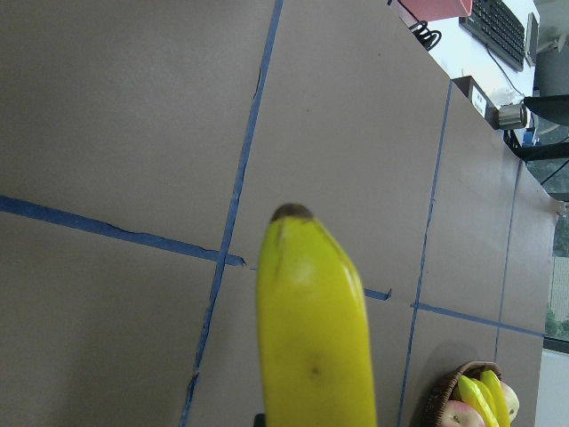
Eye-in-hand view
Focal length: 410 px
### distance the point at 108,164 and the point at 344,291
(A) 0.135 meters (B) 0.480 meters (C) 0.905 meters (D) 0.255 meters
D

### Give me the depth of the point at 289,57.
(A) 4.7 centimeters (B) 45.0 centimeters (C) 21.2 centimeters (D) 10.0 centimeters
B

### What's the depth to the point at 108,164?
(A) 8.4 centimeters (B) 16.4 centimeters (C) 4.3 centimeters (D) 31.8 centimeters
D

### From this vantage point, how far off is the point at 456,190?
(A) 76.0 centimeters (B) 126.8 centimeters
A

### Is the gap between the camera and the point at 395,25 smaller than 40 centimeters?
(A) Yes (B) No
B

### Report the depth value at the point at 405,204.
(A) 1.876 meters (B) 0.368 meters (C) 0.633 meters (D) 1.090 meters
C

